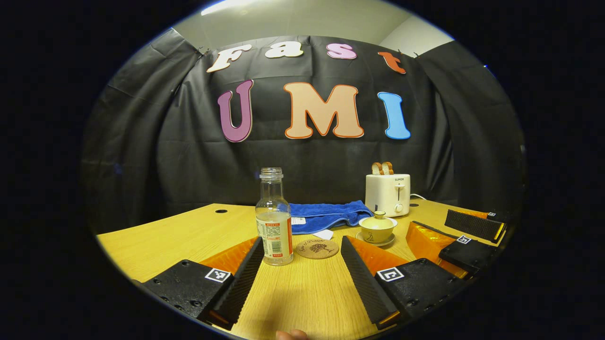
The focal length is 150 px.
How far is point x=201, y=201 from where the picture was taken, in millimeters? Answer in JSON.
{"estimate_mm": 711}

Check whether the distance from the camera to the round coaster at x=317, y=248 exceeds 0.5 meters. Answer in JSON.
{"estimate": false}

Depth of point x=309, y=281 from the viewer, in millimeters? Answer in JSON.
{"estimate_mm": 200}

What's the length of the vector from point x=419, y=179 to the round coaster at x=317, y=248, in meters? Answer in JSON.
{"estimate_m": 0.679}

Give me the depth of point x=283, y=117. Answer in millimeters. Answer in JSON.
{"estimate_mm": 669}

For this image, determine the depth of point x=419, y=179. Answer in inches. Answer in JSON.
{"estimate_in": 24.5}

